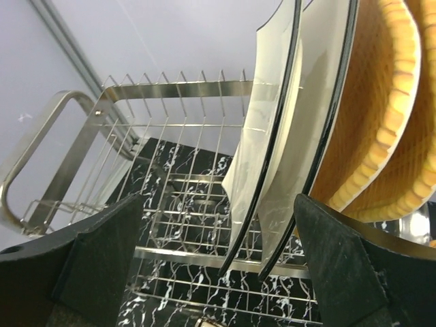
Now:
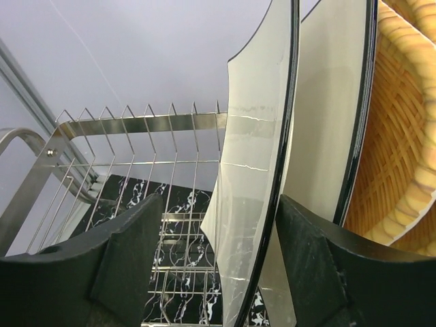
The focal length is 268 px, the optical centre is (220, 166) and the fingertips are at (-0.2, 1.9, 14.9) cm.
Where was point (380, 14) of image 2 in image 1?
out of view
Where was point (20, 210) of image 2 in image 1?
[75, 160]
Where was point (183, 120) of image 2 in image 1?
[211, 87]
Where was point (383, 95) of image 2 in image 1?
[378, 66]
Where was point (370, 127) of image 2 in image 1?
[366, 96]
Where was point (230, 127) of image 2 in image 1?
[254, 93]
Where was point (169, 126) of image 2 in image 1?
[198, 92]
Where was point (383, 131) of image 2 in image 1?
[373, 99]
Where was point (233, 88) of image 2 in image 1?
[259, 56]
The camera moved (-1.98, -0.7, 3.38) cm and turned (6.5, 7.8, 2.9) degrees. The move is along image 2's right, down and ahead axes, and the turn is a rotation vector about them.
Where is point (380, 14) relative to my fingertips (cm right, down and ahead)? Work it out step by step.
Match in image 1: out of view, so can't triangulate
Depth by eye: about 14.3 cm
Right of the camera: about 8.7 cm
Down from the camera: about -8.2 cm
From the fingertips = (right, down, depth) - fingertips = (8.7, -8.2, 14.3) - (-0.2, 1.9, 14.9) = (8.9, -10.1, -0.6) cm
If I closed now, would that point be between the fingertips? no
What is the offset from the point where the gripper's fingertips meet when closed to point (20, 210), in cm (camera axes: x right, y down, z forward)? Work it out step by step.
Match in image 1: (75, 160)
Lens distortion: small
Corrected for the turn = (75, 160) rotated by (-6.5, -7.8, -2.9) degrees = (23, 200)
Parallax in y = 200 - 210 = -10 px
Pixels from centre = 200 - 166 = 34 px
Depth = (focal length * move down - pixels from centre * move ahead) / parallax = (268 * (-0.7) - 34 * 3.38) / (-10) = (-187.6 - 114.92) / (-10) = -302.52 / (-10) = 30.3 cm
Right of the camera: about -23.0 cm
Down from the camera: about 5.0 cm
From the fingertips = (right, down, depth) - fingertips = (-23.0, 5.0, 30.3) - (-0.2, 1.9, 14.9) = (-22.8, 3.1, 15.4) cm
If I closed now, would that point be between the fingertips? no
